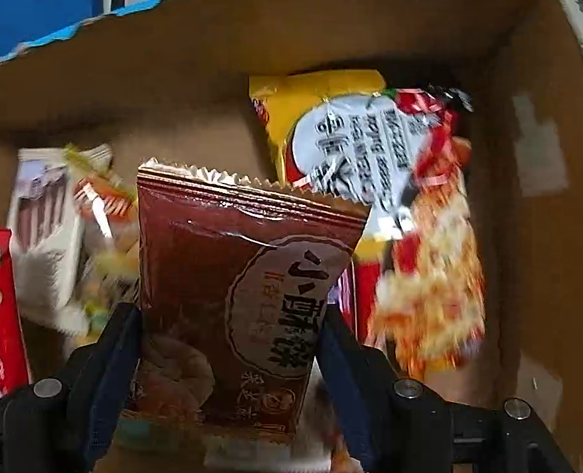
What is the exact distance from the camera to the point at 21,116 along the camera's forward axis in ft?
0.640

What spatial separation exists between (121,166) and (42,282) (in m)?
0.094

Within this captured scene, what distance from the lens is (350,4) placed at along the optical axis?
5.60 inches

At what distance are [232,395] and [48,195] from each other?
0.605ft

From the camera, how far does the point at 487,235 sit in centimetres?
21.1

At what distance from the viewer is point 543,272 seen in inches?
6.46

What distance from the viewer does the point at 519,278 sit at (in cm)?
18.9

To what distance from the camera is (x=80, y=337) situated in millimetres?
213

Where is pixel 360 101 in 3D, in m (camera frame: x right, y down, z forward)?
(0.036, -0.066, 0.187)

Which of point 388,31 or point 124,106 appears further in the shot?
point 124,106

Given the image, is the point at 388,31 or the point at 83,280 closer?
the point at 388,31

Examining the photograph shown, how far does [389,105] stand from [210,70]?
93mm

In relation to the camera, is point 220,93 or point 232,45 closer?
point 232,45

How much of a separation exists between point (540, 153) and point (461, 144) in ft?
0.144

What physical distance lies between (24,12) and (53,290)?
23.73 inches

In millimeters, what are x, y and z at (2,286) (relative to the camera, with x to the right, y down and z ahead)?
(-149, 29, 165)

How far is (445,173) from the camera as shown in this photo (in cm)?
17.9

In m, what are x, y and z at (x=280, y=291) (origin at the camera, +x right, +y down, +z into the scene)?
(-0.002, 0.013, 0.095)

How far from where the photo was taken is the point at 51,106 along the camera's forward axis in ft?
0.631

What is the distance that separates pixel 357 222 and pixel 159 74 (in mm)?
145

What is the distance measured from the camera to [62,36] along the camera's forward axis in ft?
0.431
